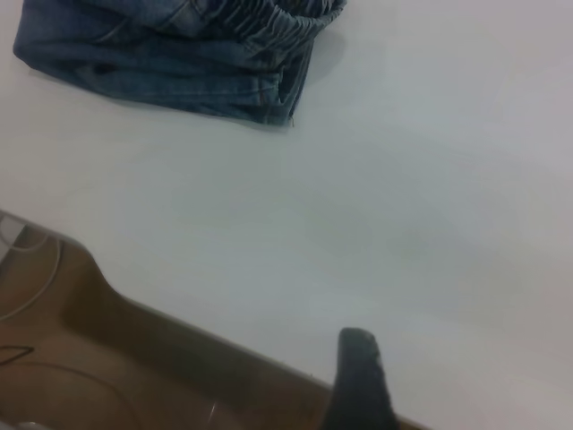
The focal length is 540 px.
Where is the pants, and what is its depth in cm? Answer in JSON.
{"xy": [179, 53], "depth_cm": 45.0}
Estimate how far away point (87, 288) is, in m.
1.254
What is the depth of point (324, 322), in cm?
39.4
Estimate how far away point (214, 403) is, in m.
1.142
